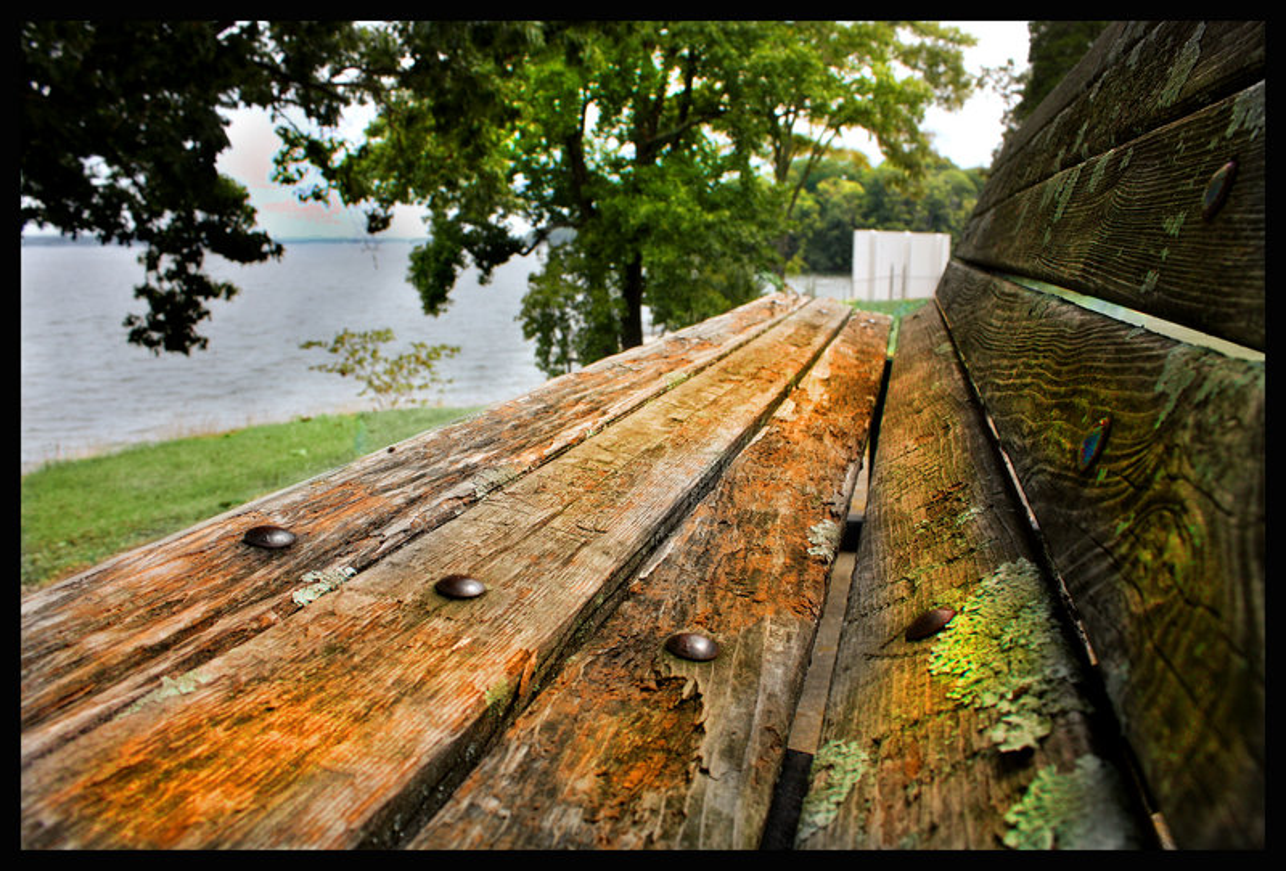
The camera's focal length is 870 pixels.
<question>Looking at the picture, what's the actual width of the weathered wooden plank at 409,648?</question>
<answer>The weathered wooden plank at 409,648: about 4.2 inches.</answer>
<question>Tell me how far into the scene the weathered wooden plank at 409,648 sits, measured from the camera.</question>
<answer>About 17.6 inches from the camera.</answer>
